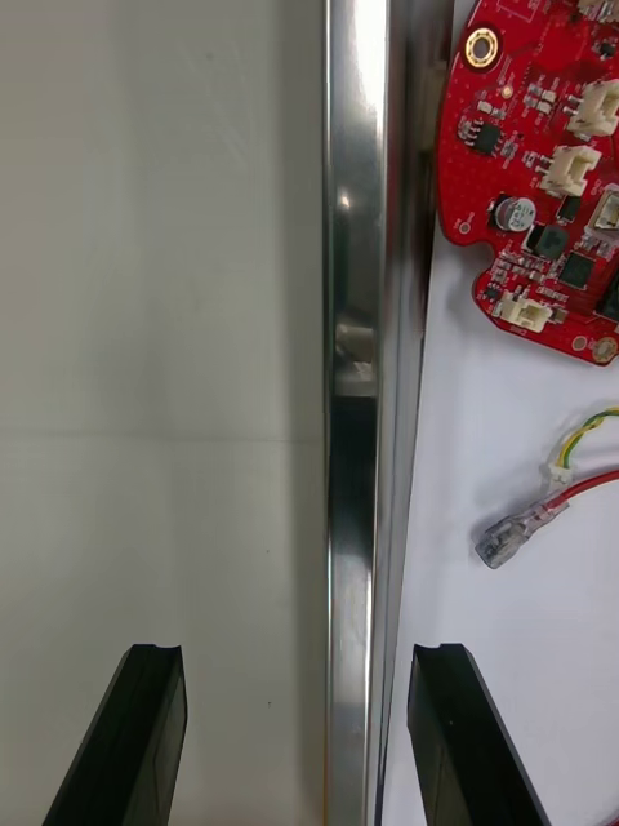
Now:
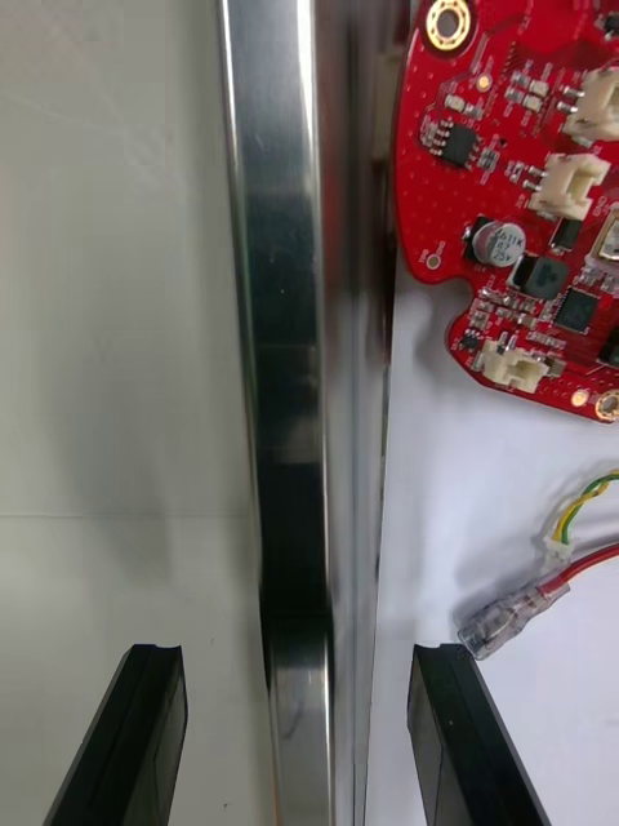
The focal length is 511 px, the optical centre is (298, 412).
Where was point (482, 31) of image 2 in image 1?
[507, 54]
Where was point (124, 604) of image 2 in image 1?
[198, 515]
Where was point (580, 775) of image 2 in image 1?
[576, 680]
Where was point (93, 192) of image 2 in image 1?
[198, 173]
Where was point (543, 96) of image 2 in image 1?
[552, 102]
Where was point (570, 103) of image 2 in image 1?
[573, 108]
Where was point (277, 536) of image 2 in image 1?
[342, 430]
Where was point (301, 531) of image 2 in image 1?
[360, 427]
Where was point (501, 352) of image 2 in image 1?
[515, 300]
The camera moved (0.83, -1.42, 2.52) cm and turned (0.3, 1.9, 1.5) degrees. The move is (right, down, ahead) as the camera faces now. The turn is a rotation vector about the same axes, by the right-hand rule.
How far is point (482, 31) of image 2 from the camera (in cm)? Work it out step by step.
Match in image 1: (507, 54)
Lens distortion: too large to triangulate
Depth: about 6.8 cm
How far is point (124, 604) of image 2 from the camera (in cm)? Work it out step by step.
Match in image 1: (198, 515)
Lens distortion: small
Without the rotation = (198, 515) rotated by (-0.3, -1.9, -1.5) degrees = (183, 521)
Parallax in y = 521 - 604 = -83 px
Pixels from centre = 521 - 412 = 109 px
Depth = (focal length * move down - pixels from centre * move ahead) / parallax = (511 * (-1.42) - 109 * 2.52) / (-83) = (-725.62 - 274.68) / (-83) = -1000.3 / (-83) = 12.1 cm
